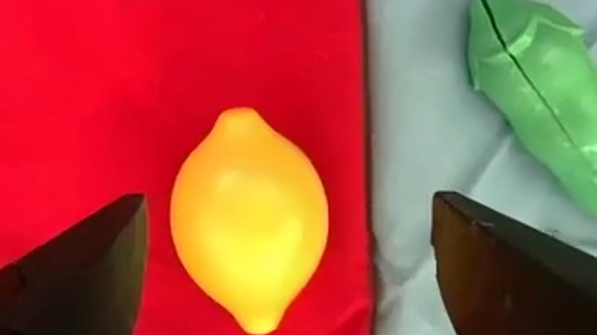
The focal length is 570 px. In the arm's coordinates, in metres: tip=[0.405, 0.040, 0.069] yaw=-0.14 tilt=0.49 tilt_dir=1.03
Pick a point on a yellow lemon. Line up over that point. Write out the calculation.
Yellow lemon: pixel (248, 219)
Spot straight below the gripper: (235, 208)
Error right in the image ~ 0.002 m
Error up in the image ~ -0.003 m
Image right, in the arm's axes = (cos(yaw), sin(yaw)) = (cos(-0.14), sin(-0.14)) = (0.990, -0.140)
Image up, in the arm's axes = (-sin(yaw), cos(yaw)) = (0.140, 0.990)
Move = error right * image right + error up * image up = 0.002 * (0.990, -0.140) + (-0.003) * (0.140, 0.990) = (0.002, -0.003) m
New position = tip + move = (0.405, 0.040) + (0.002, -0.003) = (0.407, 0.037) m
Distance to move = sqrt(0.002**2 + (-0.003)**2) = 0.004 m
Lined up to begin with (within 0.02 m)? 0.004 < 0.02, so yes
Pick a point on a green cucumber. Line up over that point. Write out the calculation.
Green cucumber: pixel (566, 105)
Spot straight below the gripper: (235, 208)
Error right in the image ~ 0.102 m
Error up in the image ~ 0.029 m
Image right, in the arm's axes = (cos(yaw), sin(yaw)) = (cos(-0.14), sin(-0.14)) = (0.990, -0.140)
Image up, in the arm's axes = (-sin(yaw), cos(yaw)) = (0.140, 0.990)
Move = error right * image right + error up * image up = 0.102 * (0.990, -0.140) + 0.029 * (0.140, 0.990) = (0.105, 0.014) m
New position = tip + move = (0.405, 0.040) + (0.105, 0.014) = (0.510, 0.054) m
Distance to move = sqrt(0.105**2 + 0.014**2) = 0.106 m
Lined up to begin with (within 0.02 m)? 0.106 >= 0.02, so no
